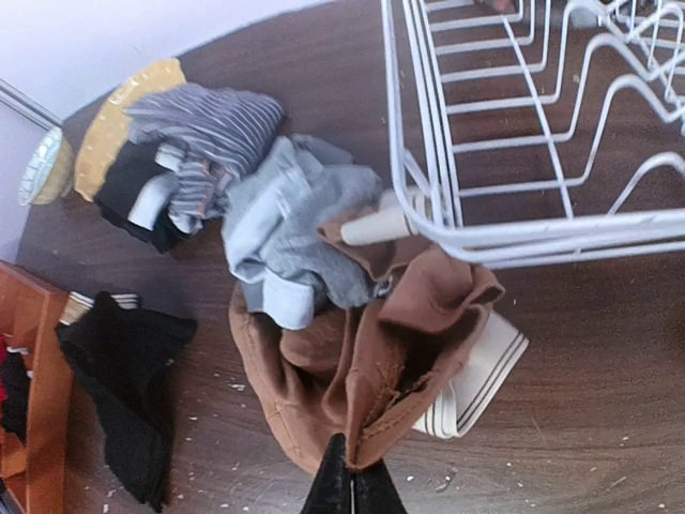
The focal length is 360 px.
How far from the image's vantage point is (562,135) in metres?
0.20

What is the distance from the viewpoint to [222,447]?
221 millimetres

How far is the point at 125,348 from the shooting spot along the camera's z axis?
21.4 centimetres

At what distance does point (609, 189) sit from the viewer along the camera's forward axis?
0.602 feet

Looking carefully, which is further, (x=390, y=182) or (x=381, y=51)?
(x=381, y=51)

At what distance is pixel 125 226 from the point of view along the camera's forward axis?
278mm

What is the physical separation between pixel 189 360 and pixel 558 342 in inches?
9.82

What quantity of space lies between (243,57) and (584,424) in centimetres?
43.3

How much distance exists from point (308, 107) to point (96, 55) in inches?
15.67

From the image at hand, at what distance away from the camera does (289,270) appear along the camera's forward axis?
0.567 feet

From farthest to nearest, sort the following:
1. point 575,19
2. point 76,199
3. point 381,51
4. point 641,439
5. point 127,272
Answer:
point 76,199
point 127,272
point 381,51
point 575,19
point 641,439

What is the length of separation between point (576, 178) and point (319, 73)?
22.5cm

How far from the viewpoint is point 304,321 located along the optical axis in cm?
17.3

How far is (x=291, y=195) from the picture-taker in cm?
18.4

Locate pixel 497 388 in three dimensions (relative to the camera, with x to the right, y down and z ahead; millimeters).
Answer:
(78, 69, 169)

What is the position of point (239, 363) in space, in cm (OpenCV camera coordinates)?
(-7.4, 7.5, 23.6)

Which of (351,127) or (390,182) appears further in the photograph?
(351,127)

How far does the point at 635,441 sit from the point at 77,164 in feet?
1.97

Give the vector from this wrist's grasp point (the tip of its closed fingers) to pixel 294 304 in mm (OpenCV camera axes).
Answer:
(-27, -31, 80)

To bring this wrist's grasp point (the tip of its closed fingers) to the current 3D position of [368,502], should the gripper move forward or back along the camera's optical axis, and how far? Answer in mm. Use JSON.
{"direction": "back", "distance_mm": 31}

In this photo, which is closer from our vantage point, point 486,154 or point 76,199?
point 486,154

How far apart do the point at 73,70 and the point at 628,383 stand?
0.75 m

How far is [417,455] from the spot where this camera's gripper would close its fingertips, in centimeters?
11.3

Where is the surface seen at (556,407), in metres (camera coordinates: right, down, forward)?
(0.113, 0.083, 0.164)

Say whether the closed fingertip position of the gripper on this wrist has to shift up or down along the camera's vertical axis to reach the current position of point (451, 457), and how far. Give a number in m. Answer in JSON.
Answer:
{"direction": "down", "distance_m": 0.058}

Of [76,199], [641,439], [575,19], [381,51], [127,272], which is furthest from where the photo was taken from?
[76,199]

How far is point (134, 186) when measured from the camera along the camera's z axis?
9.60 inches
